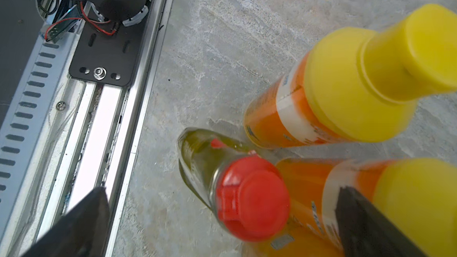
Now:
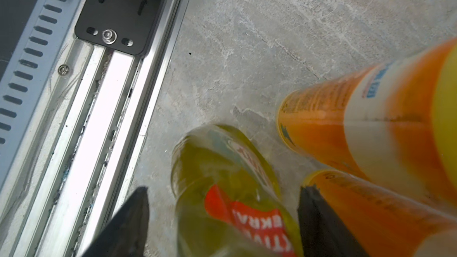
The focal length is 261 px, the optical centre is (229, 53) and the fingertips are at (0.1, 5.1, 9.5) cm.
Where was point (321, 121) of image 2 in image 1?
[270, 113]
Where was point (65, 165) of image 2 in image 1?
[67, 190]
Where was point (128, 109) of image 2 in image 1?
[120, 133]
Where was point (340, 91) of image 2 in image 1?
[276, 88]
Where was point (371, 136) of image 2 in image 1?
[291, 111]
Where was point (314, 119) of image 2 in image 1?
[267, 114]
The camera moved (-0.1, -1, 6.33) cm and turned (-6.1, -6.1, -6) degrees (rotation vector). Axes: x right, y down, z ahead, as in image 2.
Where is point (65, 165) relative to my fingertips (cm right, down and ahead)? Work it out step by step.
In image 1: (67, 190)
Lens distortion: small
With the camera's turn undone = (67, 190) rotated by (6.1, 6.1, 6) degrees = (99, 135)
Disparity in x = 99 − 65 = 34 px
Pixels from centre = 99 − 229 = -130 px
Depth = (focal length × move right − pixels from centre × move ahead) ÷ disparity = (261 × (-0.1) − (-130) × 6.33) ÷ 34 = (-26.1 − (-822.9)) ÷ 34 = 796.8 ÷ 34 = 23.4 cm
Right of the camera ≈ -14.6 cm
Down from the camera ≈ 9.4 cm
From the fingertips = (right, down, depth) − fingertips = (-14.6, 9.4, 23.4) − (0.1, 5.1, 9.5) = (-14.7, 4.3, 13.9) cm
Would closing now pinch that exact spot? no
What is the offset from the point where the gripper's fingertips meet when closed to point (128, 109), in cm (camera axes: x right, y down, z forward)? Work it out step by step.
In image 1: (120, 133)
Lens distortion: small
With the camera's turn undone = (120, 133) rotated by (6.1, 6.1, 6) degrees = (148, 91)
Disparity in x = 148 − 128 = 20 px
Pixels from centre = 148 − 229 = -81 px
Depth = (focal length × move right − pixels from centre × move ahead) ÷ disparity = (261 × (-0.1) − (-81) × 6.33) ÷ 20 = (-26.1 − (-512.73)) ÷ 20 = 486.63 ÷ 20 = 24.3 cm
Right of the camera ≈ -9.4 cm
Down from the camera ≈ 4.9 cm
From the fingertips = (right, down, depth) − fingertips = (-9.4, 4.9, 24.3) − (0.1, 5.1, 9.5) = (-9.5, -0.2, 14.8) cm
Would closing now pinch that exact spot? no
